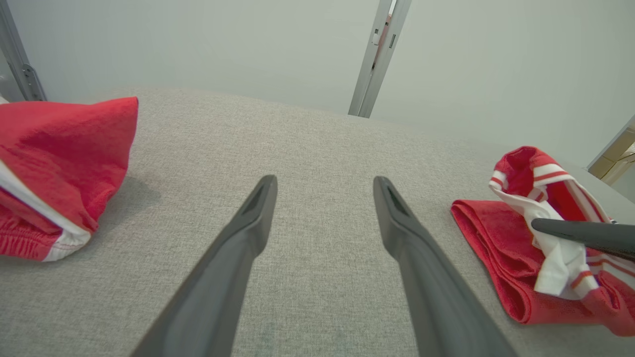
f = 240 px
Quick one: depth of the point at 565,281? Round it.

About 17cm.

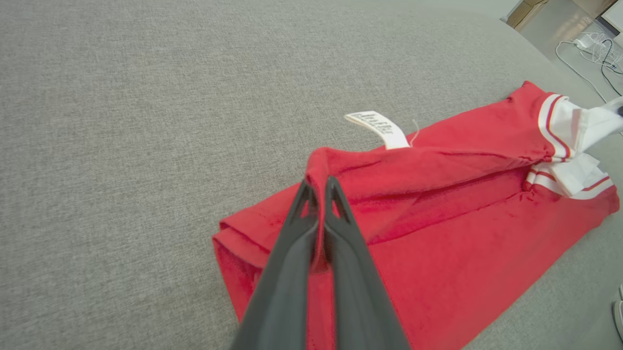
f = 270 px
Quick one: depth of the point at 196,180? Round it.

About 16cm.

